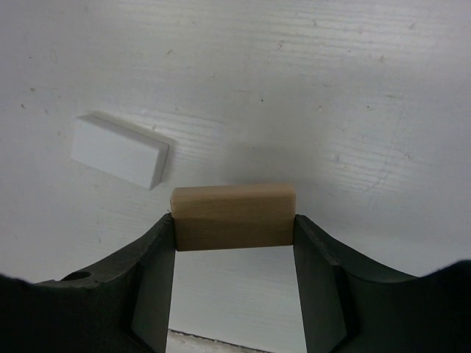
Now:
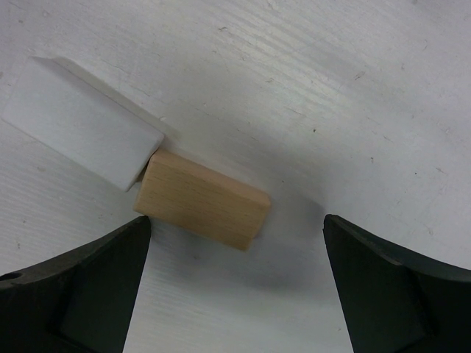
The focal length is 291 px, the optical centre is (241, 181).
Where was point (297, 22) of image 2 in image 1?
[217, 26]
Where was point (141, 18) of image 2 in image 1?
[120, 67]
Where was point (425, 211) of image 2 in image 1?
[394, 138]
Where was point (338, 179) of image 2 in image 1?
[298, 132]
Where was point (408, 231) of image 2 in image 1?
[384, 161]
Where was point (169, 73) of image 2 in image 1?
[148, 96]
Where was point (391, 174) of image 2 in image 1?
[345, 114]
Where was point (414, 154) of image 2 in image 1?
[359, 91]
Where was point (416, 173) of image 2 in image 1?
[368, 106]
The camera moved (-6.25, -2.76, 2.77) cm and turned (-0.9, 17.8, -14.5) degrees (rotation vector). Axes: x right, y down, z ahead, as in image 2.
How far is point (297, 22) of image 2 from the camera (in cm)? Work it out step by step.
Same point in image 1: (217, 26)
Lens distortion: small
With the camera's turn undone = (217, 26) rotated by (0.9, -17.8, 14.5) degrees = (165, -2)
Shift in x = 165 - 297 = -132 px
Pixels from centre = 165 - 241 = -76 px
Depth = (focal length * move right - pixels from centre * move ahead) / shift = (291 * (-6.25) - (-76) * 2.77) / (-132) = (-1818.75 - (-210.52)) / (-132) = -1608.23 / (-132) = 12.2 cm
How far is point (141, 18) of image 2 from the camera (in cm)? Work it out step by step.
Same point in image 1: (120, 67)
Lens distortion: small
With the camera's turn undone = (120, 67) rotated by (0.9, -17.8, 14.5) degrees = (37, -5)
Shift in x = 37 - 141 = -104 px
Pixels from centre = 37 - 241 = -204 px
Depth = (focal length * move right - pixels from centre * move ahead) / shift = (291 * (-6.25) - (-204) * 2.77) / (-104) = (-1818.75 - (-565.08)) / (-104) = -1253.67 / (-104) = 12.1 cm
